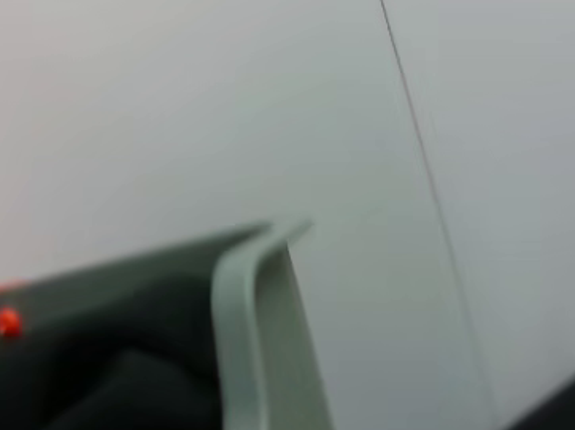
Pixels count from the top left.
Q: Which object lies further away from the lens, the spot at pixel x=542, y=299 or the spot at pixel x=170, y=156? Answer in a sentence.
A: The spot at pixel x=542, y=299 is deeper.
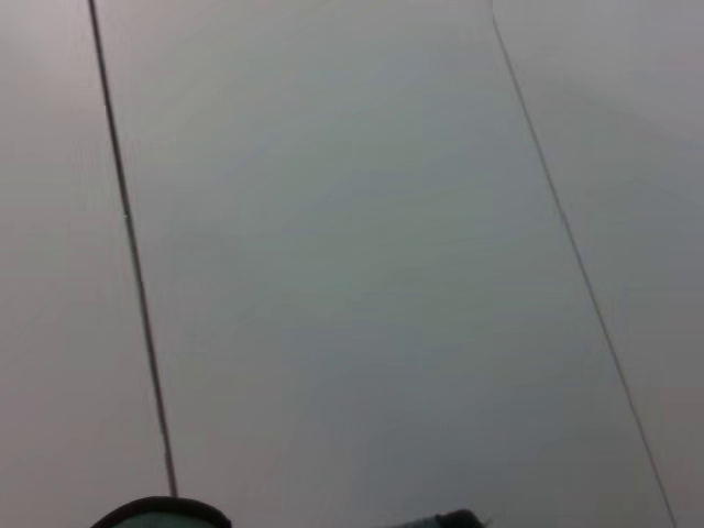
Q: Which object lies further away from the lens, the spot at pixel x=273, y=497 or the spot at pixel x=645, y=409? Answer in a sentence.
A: The spot at pixel x=645, y=409 is deeper.
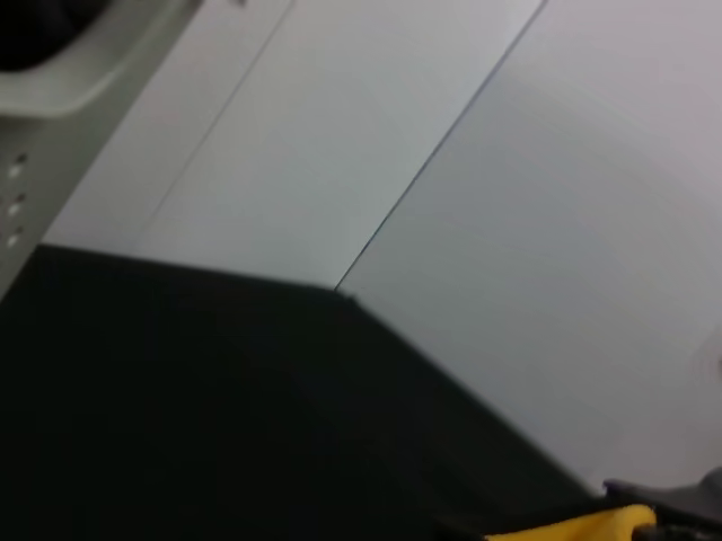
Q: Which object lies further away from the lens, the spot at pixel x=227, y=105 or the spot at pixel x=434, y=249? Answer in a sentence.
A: The spot at pixel x=434, y=249 is deeper.
